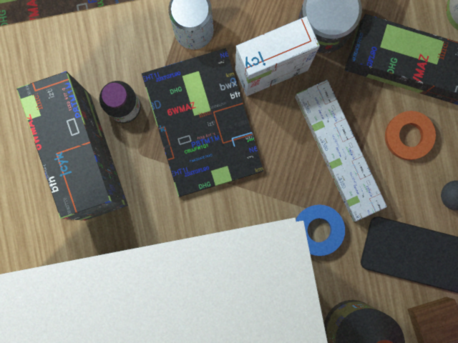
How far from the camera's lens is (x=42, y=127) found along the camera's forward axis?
3.815 ft

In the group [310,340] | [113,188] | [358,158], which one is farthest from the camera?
[358,158]

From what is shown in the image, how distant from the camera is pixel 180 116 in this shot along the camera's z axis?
134.5 cm

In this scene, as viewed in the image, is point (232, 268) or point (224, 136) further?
point (224, 136)

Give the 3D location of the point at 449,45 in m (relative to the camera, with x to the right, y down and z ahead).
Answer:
(0.281, -0.161, 1.292)

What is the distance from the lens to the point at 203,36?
1295 millimetres

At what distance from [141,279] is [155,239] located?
57.8 cm

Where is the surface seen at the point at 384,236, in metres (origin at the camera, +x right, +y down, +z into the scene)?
(0.206, 0.086, 1.346)

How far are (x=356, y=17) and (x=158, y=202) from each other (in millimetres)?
356

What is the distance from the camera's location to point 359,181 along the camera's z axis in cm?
132.1

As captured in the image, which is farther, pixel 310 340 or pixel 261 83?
pixel 261 83

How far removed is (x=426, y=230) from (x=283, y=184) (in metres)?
0.20

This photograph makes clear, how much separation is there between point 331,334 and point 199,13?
423 mm

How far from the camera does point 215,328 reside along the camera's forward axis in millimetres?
775

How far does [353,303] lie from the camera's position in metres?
1.29

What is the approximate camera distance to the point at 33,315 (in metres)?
0.78

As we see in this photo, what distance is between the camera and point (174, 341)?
775 mm
